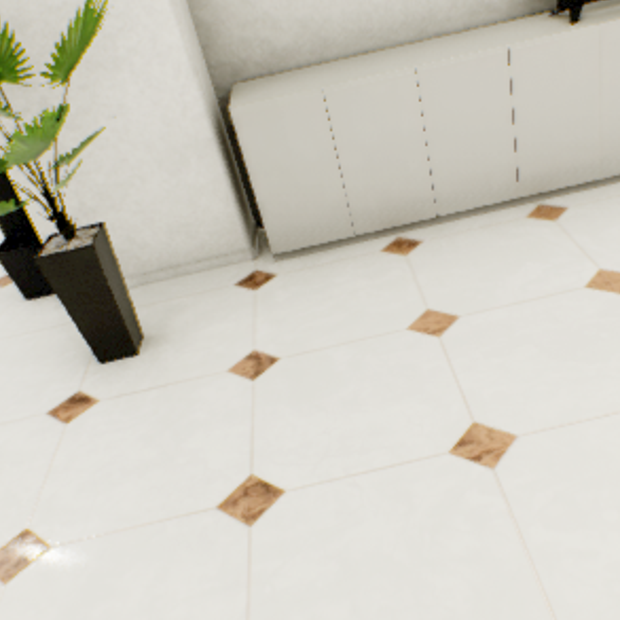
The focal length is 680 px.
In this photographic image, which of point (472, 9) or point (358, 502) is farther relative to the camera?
point (472, 9)

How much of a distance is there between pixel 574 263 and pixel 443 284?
576 mm

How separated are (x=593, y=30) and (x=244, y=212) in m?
1.90

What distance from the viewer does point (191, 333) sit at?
3.13 meters

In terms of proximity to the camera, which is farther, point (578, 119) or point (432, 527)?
point (578, 119)

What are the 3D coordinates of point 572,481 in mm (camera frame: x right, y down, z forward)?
(761, 495, 1866)

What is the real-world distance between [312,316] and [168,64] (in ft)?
4.29

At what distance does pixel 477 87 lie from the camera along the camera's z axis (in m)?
3.15

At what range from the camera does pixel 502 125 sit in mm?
3242

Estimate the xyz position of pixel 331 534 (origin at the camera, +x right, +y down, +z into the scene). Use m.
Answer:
(0.07, 0.65, 1.93)

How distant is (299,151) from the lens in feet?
10.7

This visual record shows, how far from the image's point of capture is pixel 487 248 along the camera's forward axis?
3.16 meters

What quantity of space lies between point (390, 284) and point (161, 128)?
4.29ft

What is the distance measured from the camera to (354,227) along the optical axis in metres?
3.47

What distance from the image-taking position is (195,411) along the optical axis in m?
2.61

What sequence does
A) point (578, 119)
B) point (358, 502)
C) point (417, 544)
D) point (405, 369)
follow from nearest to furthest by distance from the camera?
point (417, 544)
point (358, 502)
point (405, 369)
point (578, 119)

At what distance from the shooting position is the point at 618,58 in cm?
311

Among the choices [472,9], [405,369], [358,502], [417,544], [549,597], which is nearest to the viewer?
[549,597]

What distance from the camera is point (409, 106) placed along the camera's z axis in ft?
10.4

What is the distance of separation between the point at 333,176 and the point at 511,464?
1818 mm

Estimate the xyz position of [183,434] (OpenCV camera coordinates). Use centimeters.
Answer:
(-45, 46, 251)

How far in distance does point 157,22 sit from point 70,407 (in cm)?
169
